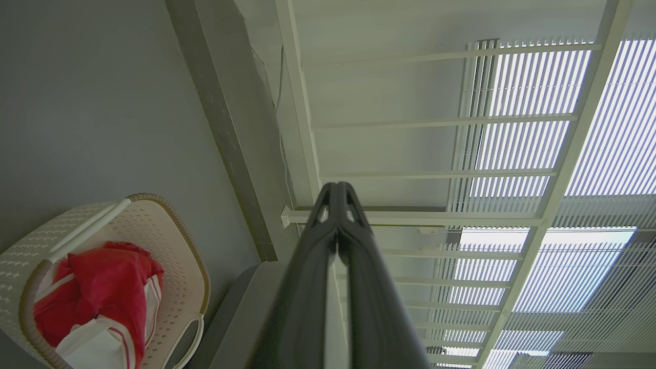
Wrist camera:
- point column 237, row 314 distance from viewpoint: 63.5 cm
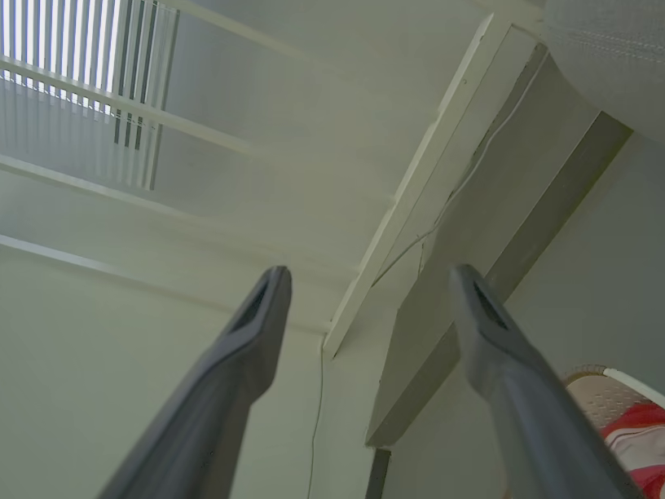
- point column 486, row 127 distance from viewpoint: 95.8 cm
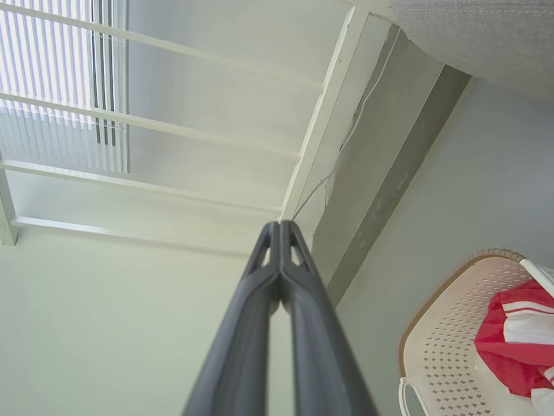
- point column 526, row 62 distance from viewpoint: 20.9 cm
